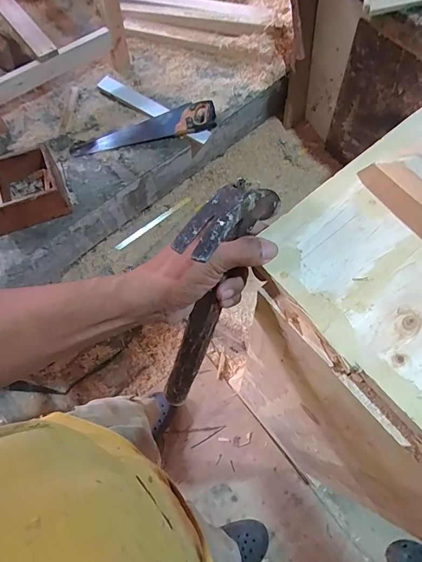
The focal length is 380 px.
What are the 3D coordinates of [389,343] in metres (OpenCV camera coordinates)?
(0.134, 0.047, 0.282)

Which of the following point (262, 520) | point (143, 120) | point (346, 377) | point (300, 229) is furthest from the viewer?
point (143, 120)

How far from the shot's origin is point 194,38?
1313mm

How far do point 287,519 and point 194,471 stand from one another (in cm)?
31.1

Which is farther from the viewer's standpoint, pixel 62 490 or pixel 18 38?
pixel 18 38

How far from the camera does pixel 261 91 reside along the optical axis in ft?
4.47

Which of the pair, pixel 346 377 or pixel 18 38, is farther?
pixel 18 38

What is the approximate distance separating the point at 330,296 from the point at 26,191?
3.906ft

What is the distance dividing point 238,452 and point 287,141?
47.94 inches

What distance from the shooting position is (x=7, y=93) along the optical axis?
120.9cm

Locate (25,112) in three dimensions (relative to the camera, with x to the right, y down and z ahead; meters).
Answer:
(-0.650, -0.587, 1.313)

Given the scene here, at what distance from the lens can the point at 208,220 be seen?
275 millimetres

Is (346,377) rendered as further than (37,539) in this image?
Yes

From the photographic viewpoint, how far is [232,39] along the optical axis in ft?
4.28

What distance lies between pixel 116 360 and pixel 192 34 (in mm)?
1178

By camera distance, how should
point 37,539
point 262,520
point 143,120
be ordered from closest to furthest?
point 37,539, point 262,520, point 143,120

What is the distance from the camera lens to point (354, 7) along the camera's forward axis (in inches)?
44.24

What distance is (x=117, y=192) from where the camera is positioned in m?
1.24

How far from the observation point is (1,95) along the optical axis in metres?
1.23

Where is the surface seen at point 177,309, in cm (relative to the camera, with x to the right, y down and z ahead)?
(-2.8, 2.4, 31.7)

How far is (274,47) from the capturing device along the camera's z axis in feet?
4.24

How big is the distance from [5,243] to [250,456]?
1038 millimetres

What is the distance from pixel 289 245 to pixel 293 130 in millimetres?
1419
